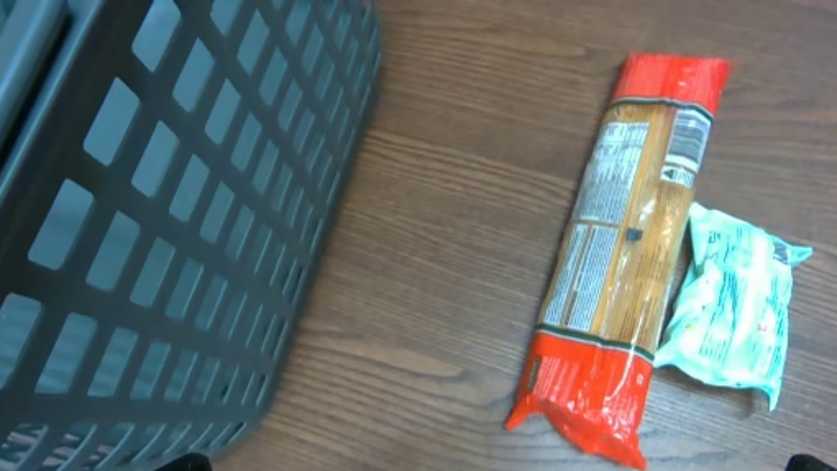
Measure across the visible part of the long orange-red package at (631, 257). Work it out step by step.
Real size ≈ 28.0 cm
Endpoints: (576, 443), (692, 58)
Size in pixels = √((692 − 576)² + (443 − 58)²) = 402 px
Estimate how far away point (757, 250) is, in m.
0.350
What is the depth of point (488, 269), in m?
0.389
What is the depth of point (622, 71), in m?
0.403
